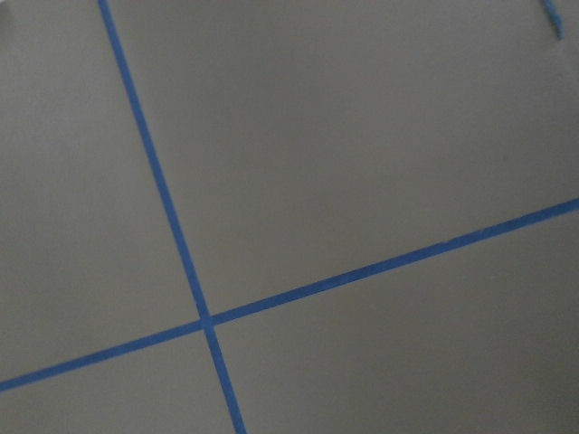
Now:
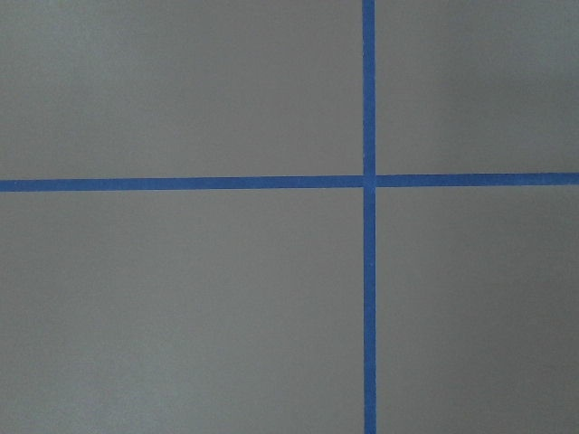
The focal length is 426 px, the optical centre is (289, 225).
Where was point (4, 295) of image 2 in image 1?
out of view
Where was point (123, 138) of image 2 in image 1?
[9, 369]
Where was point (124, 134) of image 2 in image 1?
[9, 365]
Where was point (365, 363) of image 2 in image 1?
out of view
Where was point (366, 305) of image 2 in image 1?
out of view
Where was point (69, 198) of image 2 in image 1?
out of view
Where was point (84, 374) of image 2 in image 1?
out of view
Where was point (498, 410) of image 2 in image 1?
out of view
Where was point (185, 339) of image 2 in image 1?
out of view
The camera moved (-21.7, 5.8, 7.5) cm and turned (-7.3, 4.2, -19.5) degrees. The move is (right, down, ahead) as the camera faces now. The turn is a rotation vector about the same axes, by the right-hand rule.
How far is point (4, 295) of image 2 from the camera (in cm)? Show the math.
Match in image 1: out of view, so can't triangulate
Depth by eye ~ 38.1 cm
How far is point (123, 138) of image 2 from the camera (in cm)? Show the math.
Match in image 1: (9, 369)
Lens distortion: small
With the camera's turn undone = (9, 369) rotated by (7.3, -4.2, 19.5) degrees = (-56, 209)
Disparity in x = -56 - 123 = -179 px
Pixels from centre = -56 - 289 = -345 px
Depth = (focal length * move right - pixels from centre * move ahead) / disparity = (426 * (-21.7) - (-345) * 7.5) / (-179) = (-9244.2 - (-2587.5)) / (-179) = -6656.7 / (-179) = 37.2 cm
